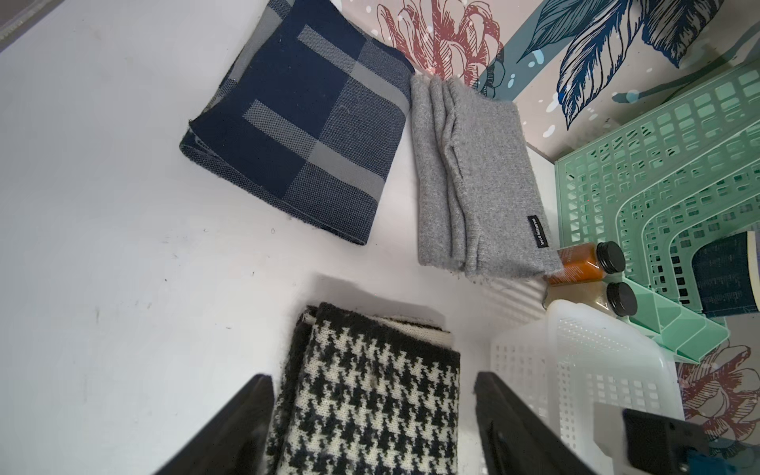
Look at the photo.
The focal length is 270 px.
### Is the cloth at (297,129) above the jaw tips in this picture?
Yes.

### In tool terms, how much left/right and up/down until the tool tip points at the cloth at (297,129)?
Left 9cm / up 5cm.

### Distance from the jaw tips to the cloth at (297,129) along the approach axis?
~28cm.

